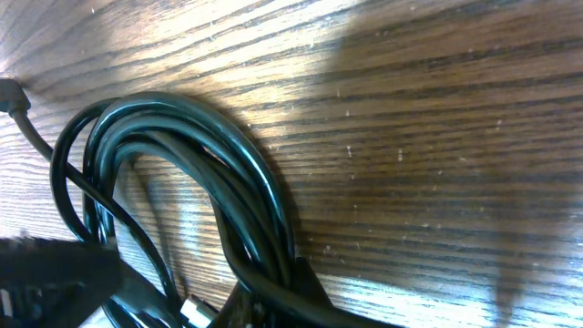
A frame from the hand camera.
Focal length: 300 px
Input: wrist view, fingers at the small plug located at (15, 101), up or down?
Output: Up, in its own frame.
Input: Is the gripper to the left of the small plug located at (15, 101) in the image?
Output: No
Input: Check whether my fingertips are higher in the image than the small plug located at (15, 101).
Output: No.
